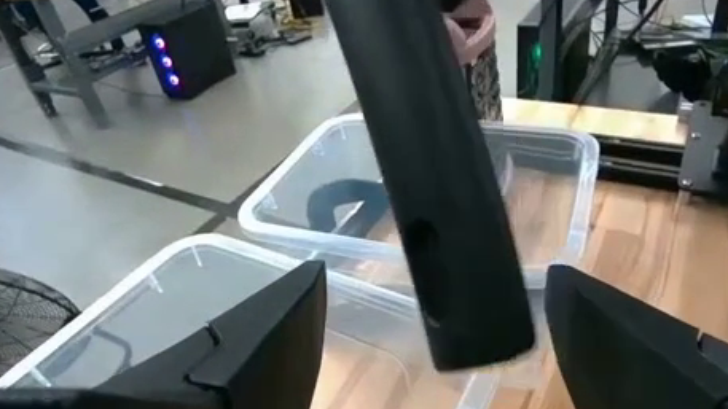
d_depth(the surface at (83,37), the surface at (260,274)) (meters) = 2.50
the surface at (153,282) observed depth (meters) = 0.37
the surface at (37,80)/the surface at (187,174) farther from lens = surface at (37,80)
the surface at (70,225) z distance from camera (meters) = 2.27
